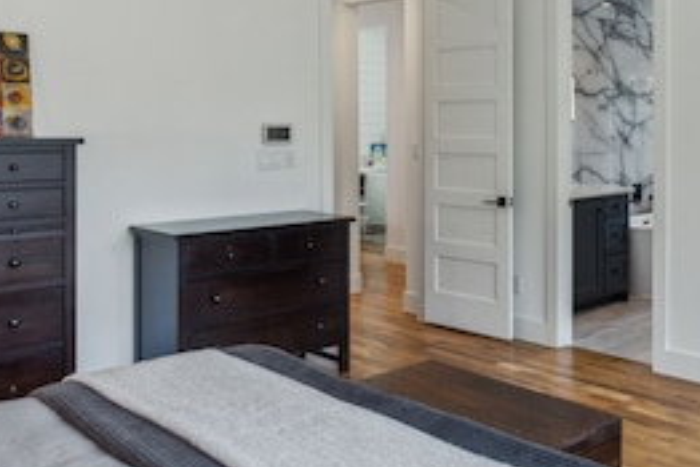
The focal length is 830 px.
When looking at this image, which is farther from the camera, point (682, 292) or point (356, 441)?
point (682, 292)

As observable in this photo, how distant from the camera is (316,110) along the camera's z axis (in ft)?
16.0

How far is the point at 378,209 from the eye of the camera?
8.77 meters

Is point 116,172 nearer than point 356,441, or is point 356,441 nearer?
point 356,441

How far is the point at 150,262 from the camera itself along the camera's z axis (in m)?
4.23

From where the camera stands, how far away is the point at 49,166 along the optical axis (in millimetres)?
3661

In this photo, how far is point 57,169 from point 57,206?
150 mm

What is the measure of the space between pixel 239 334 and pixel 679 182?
225 centimetres

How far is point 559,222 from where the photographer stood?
472 cm

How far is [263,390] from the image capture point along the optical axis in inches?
86.8

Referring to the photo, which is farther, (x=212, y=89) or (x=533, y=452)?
(x=212, y=89)

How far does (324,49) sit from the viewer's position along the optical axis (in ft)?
15.9

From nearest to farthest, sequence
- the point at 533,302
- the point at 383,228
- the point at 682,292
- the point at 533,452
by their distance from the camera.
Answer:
the point at 533,452 < the point at 682,292 < the point at 533,302 < the point at 383,228

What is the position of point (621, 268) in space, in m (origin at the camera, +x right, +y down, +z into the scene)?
(1.96, 0.27, 5.87)

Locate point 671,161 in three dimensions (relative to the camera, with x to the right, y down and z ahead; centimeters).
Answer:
(164, -35, 404)

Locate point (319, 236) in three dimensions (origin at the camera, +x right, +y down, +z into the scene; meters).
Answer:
(-0.13, 0.00, 4.35)

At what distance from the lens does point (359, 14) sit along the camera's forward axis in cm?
749

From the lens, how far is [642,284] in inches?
237

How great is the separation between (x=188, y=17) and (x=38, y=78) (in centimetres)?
76

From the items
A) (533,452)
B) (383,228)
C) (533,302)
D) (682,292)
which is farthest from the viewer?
(383,228)

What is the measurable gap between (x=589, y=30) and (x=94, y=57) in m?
3.82

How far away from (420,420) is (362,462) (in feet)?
0.91

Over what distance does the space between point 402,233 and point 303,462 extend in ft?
20.0
